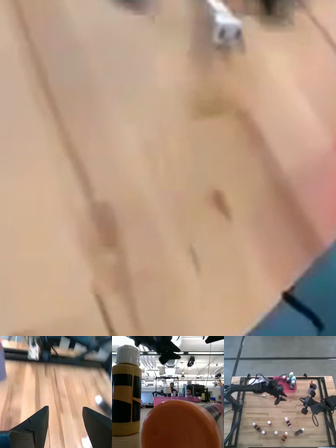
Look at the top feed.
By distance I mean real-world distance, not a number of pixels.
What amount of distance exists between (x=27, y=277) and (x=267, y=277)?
0.125m

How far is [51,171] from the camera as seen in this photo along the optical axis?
447 mm

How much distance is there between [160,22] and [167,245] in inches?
7.68

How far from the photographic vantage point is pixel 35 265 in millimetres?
406

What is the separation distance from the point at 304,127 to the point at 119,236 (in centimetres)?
14.8

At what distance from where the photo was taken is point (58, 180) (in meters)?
0.442

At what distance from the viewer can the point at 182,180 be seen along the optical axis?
1.470ft

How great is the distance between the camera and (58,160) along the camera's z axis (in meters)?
0.452

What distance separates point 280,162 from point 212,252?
8.2 cm

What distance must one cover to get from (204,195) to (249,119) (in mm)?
74

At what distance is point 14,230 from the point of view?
0.419 meters

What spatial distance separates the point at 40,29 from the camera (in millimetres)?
524

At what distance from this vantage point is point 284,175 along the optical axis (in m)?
0.456

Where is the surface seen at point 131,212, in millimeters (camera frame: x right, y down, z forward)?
(-18, 25, 431)

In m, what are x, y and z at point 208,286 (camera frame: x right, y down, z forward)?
(0.023, 0.065, 0.402)

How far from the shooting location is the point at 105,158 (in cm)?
45.6

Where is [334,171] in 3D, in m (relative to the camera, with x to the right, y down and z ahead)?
(0.109, 0.003, 0.461)
